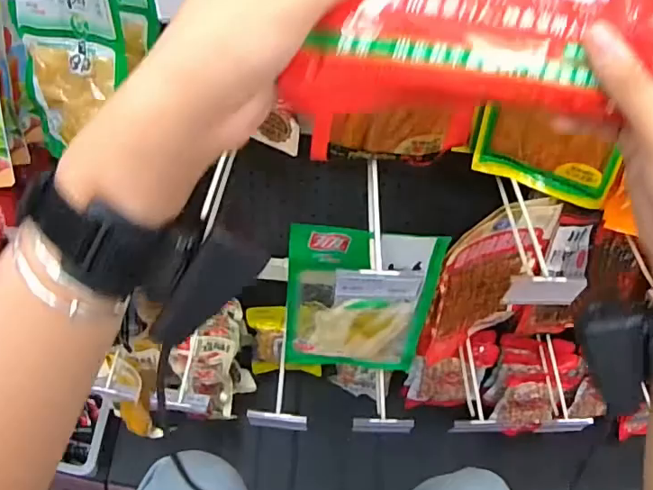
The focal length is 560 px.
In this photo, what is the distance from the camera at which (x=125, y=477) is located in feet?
2.99

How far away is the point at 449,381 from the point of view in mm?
909

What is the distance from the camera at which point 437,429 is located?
1.00m

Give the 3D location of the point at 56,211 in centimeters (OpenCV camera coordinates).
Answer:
(-10.7, -1.1, 20.1)

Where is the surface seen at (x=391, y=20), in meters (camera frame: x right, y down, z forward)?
(0.025, -0.089, 0.208)

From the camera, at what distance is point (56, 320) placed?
219 mm

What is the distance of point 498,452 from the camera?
978mm

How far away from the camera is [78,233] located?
20.0 centimetres

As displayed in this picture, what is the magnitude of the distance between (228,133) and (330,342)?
0.54 metres

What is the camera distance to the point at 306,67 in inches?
8.76

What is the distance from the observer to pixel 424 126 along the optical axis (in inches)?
23.30

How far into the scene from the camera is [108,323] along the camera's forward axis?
234 mm

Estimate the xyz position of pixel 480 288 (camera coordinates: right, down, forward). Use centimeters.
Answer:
(21.1, 6.3, 74.8)
